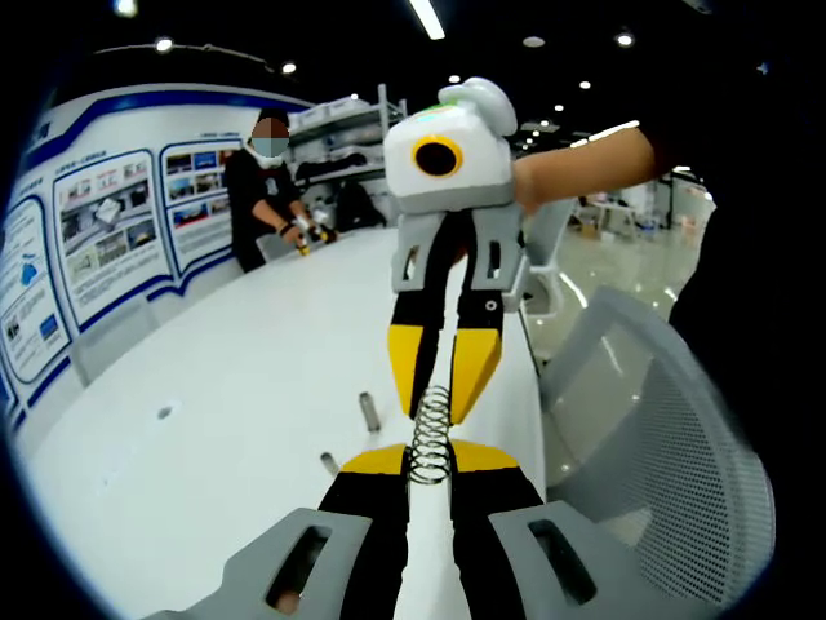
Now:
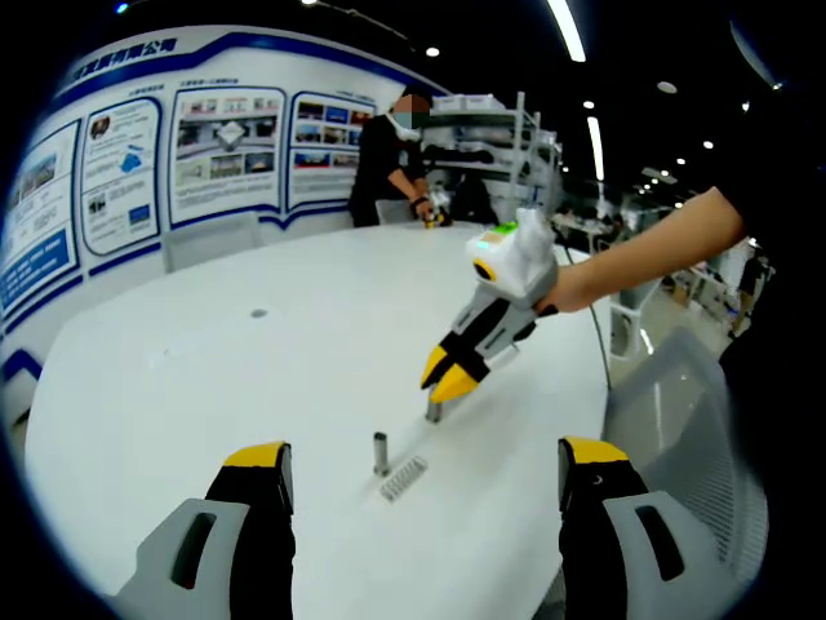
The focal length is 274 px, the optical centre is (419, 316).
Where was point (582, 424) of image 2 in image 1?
[519, 430]
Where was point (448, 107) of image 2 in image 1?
[312, 120]
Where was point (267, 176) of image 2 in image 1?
[152, 245]
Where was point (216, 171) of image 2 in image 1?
[103, 256]
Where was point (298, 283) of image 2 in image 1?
[193, 362]
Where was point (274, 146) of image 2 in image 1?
[151, 212]
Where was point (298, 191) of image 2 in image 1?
[185, 251]
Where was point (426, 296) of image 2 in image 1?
[316, 334]
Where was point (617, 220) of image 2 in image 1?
hidden
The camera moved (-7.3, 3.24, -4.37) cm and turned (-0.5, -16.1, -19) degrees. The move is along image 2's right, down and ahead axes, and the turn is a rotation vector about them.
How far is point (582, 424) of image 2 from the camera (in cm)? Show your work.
Match in image 1: (519, 430)
Lens distortion: too large to triangulate
Depth by eye ≈ 29.3 cm
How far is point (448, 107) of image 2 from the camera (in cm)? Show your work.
Match in image 1: (312, 120)
Lens distortion: too large to triangulate
Depth by eye ≈ 216.9 cm
